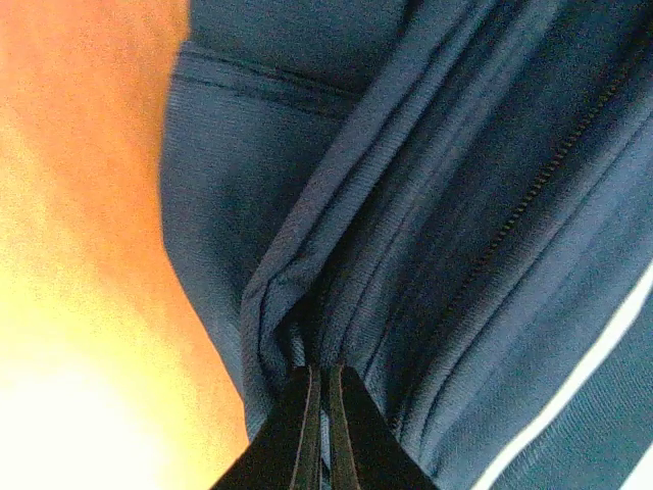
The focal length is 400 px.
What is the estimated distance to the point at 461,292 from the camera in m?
0.114

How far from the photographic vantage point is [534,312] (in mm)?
115

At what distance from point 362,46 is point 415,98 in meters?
0.020

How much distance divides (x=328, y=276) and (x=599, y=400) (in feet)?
0.315

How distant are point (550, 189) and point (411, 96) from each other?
4.5 cm

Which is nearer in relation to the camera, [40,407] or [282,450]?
[282,450]

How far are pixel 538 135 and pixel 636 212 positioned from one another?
3.5 cm

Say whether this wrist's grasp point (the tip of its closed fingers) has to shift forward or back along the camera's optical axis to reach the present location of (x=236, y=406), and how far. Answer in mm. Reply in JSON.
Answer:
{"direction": "forward", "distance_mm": 40}

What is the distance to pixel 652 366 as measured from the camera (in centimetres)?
12.0

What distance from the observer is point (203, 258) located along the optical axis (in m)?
0.116

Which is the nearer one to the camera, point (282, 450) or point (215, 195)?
point (282, 450)

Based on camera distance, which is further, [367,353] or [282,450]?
[367,353]

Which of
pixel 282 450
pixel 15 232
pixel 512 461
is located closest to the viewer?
pixel 282 450

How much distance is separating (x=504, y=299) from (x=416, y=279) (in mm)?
24

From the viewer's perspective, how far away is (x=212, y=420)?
0.133 meters

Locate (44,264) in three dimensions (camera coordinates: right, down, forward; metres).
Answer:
(-0.071, 0.005, 0.100)

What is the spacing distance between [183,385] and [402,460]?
9.0cm

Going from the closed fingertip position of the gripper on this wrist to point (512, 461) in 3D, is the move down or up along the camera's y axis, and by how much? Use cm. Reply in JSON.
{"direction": "down", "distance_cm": 3.5}

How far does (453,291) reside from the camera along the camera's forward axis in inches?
4.51

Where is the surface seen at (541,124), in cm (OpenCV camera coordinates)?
(6.0, -3.4, 10.9)

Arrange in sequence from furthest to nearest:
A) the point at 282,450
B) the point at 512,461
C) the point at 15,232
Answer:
1. the point at 512,461
2. the point at 15,232
3. the point at 282,450

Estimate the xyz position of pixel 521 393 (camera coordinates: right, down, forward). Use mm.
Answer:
(61, 45, 122)

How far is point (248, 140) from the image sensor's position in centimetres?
11.2

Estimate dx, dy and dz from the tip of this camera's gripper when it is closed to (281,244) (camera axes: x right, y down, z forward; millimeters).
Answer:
(-12, -35, 11)

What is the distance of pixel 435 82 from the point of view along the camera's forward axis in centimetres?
10.3

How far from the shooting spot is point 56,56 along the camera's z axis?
0.299 ft

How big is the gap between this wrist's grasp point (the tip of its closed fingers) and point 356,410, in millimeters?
26
